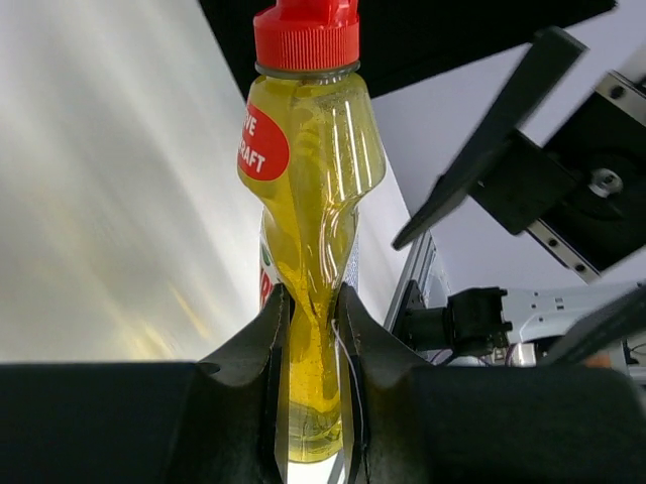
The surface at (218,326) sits 29.2 cm from the camera.
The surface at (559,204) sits 21.4 cm from the camera.
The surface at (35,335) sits 19.0 cm from the camera.
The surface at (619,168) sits 19.0 cm from the camera.
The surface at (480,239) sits 83.5 cm from the camera.
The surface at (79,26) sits 24.6 cm from the camera.
